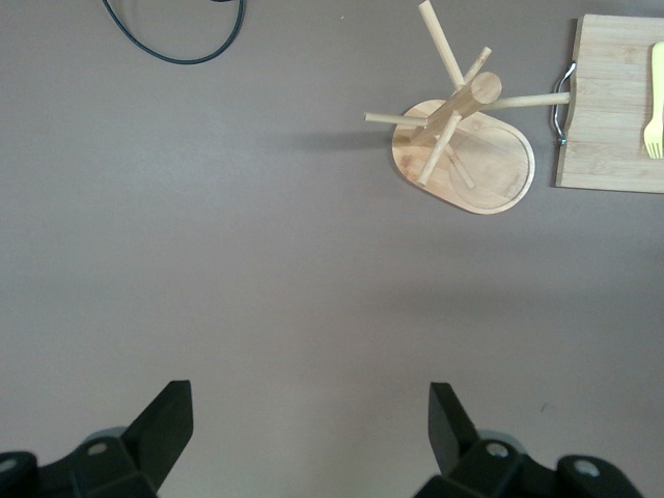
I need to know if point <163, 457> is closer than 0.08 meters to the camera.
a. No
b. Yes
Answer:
a
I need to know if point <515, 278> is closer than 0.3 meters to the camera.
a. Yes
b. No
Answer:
b
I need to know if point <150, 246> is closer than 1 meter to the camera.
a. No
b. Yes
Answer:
b
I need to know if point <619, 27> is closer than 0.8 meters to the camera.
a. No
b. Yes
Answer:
b
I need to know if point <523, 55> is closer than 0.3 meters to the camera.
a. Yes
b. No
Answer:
b
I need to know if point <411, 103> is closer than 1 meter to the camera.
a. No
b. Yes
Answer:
b
